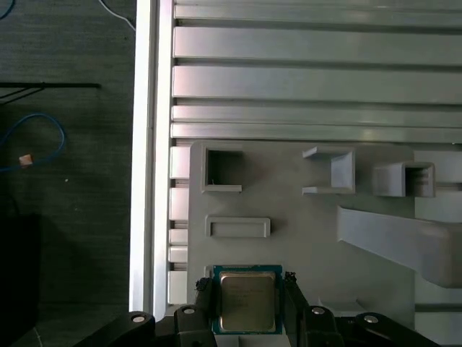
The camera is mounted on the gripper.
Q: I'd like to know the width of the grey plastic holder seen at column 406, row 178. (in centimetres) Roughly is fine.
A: 3 cm.
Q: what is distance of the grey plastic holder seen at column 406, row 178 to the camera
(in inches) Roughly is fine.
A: 10 in.
